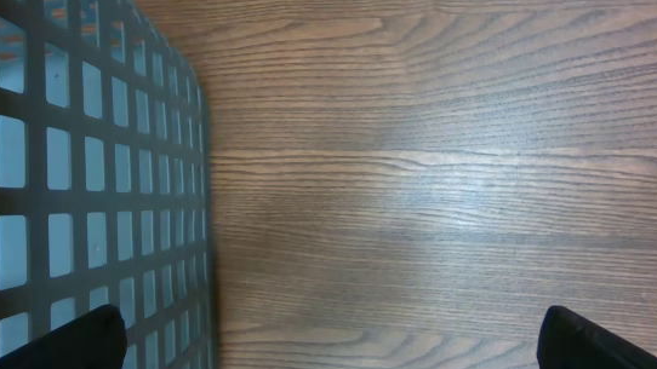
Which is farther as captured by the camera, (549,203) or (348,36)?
(348,36)

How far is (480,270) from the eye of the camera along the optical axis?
34.0 centimetres

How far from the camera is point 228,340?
0.370 metres

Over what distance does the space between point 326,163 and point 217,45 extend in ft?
0.523

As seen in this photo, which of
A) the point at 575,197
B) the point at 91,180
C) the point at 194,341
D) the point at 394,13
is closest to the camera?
the point at 91,180

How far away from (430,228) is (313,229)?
105mm

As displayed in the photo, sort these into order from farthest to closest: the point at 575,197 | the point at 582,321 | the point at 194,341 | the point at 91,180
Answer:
1. the point at 575,197
2. the point at 194,341
3. the point at 91,180
4. the point at 582,321

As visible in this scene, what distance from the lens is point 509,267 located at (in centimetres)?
33.7

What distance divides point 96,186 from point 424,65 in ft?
0.916

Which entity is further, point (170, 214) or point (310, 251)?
point (310, 251)

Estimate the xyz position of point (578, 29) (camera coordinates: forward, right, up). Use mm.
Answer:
(336, 214, 132)

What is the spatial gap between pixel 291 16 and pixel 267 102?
0.278 feet

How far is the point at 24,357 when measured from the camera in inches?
2.61

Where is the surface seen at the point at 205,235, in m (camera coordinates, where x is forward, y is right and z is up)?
(0.351, -0.110, -0.046)

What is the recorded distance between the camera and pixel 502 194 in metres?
0.340

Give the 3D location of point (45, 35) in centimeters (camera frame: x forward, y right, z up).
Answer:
(16.0, -11.7, 6.1)

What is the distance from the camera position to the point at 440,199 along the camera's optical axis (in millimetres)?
347

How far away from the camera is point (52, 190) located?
0.160m

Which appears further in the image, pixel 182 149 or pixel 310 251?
pixel 310 251

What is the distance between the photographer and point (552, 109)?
337mm

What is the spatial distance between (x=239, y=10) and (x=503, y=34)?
0.805 feet

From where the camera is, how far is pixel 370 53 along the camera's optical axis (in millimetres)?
361

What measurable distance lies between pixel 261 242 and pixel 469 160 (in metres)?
0.203
